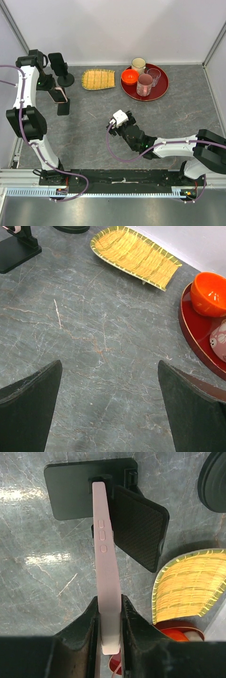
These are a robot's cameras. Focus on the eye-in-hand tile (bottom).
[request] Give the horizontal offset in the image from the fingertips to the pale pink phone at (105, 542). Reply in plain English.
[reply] Probably 0.4cm to the left.
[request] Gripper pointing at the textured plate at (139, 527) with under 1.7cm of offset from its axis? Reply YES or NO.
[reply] NO
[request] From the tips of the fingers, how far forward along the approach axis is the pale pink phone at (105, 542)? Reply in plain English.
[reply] Around 2.2cm to go.
